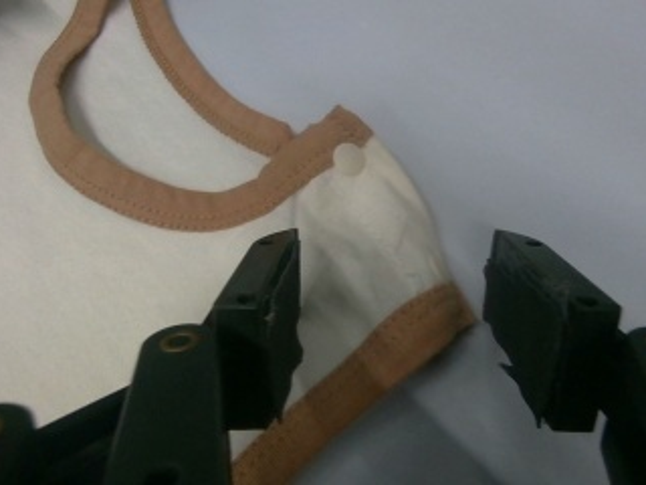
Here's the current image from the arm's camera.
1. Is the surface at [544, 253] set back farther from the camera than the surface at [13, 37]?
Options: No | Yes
No
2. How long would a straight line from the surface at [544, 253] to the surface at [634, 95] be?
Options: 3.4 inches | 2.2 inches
3.4 inches
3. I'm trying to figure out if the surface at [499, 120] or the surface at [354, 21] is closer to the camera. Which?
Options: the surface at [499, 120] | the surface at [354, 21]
the surface at [499, 120]
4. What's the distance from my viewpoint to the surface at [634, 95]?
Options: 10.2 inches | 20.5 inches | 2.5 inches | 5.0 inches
5.0 inches
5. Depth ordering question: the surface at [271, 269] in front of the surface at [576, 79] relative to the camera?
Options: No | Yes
Yes
